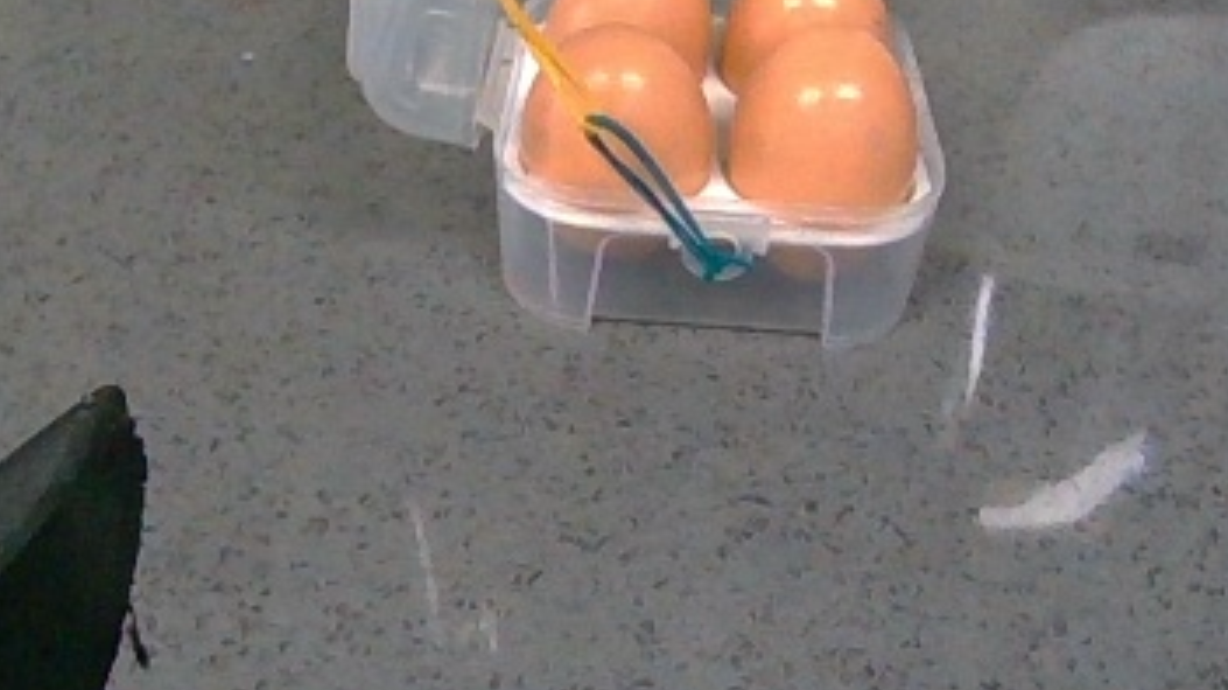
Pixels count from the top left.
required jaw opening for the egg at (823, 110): 3.8 cm.
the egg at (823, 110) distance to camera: 29.3 cm.
